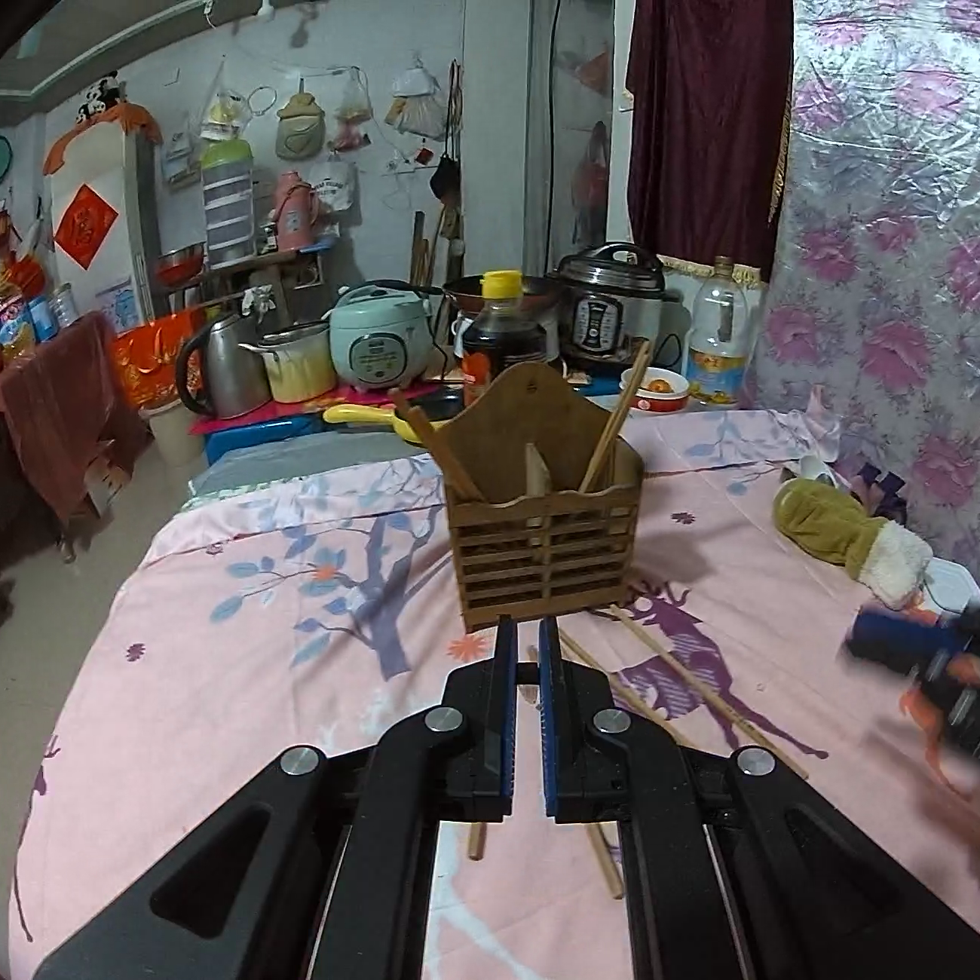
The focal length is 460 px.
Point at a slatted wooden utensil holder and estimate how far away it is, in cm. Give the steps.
Position in the image: (544, 549)
Endpoints: (521, 364), (566, 612)
Apparent span = √((566 - 521)² + (612 - 364)²) = 252 px
Physical span ≈ 20.4 cm
Distance from the camera = focal length · physical span / apparent span = 460 · 20.4 / 252 = 37.2 cm
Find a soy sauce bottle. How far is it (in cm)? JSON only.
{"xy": [497, 338], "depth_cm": 36.1}
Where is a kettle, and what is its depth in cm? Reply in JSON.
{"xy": [234, 372], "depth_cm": 81.1}
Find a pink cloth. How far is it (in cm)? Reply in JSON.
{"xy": [297, 610], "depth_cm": 38.2}
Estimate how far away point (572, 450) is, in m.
0.378
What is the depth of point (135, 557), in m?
1.145
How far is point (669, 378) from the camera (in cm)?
77.4
